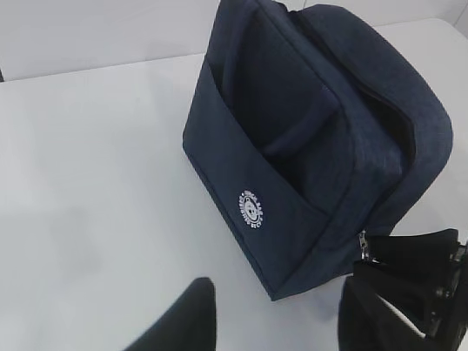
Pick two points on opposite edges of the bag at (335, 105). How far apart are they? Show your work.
Real size ≈ 21.5 cm
Edges: (204, 183), (408, 63)
Apparent size = √((408 − 204)² + (183 − 63)²) = 237 px
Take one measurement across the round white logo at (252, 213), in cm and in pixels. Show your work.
Real size ≈ 3.3 cm
Edges: (242, 193), (259, 226)
Apparent size = √((259 − 242)² + (226 − 193)²) = 37 px
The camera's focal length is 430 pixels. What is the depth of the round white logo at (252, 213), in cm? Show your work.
Distance from the camera = focal length × real size ÷ apparent size = 430 × 3.3 ÷ 37 = 38.4 cm
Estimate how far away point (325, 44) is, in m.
0.31
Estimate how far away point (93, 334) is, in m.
0.34
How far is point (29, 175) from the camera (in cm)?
40.8
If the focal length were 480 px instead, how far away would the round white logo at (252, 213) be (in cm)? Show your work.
Distance from the camera = focal length × real size ÷ apparent size = 480 × 3.3 ÷ 37 = 42.8 cm
